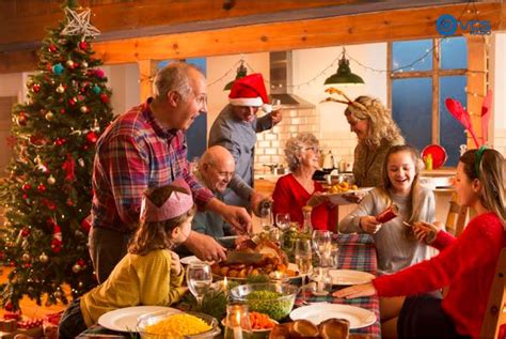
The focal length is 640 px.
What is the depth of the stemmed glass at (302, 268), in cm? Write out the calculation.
Endpoints: (303, 236), (303, 300)
True size: about 23.4 cm
Size in pixels = 300 - 236 = 64 px
Depth = focal length * true size / size in pixels = 640 * 23.4 / 64 = 234.0 cm
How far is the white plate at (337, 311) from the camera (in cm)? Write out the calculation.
Endpoints: (293, 309), (376, 320)
True size: about 25.8 cm
Size in pixels = sqrt((376 - 293)^2 + (320 - 309)^2) = 84 px
Depth = focal length * true size / size in pixels = 640 * 25.8 / 84 = 196.6 cm
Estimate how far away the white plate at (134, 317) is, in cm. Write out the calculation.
Endpoints: (100, 316), (178, 311)
True size: about 23.5 cm
Size in pixels = sqrt((178 - 100)^2 + (316 - 311)^2) = 78 px
Depth = focal length * true size / size in pixels = 640 * 23.5 / 78 = 192.8 cm
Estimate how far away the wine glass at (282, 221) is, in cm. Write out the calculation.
Endpoints: (282, 213), (282, 230)
True size: about 8.4 cm
Size in pixels = 230 - 213 = 17 px
Depth = focal length * true size / size in pixels = 640 * 8.4 / 17 = 316.2 cm
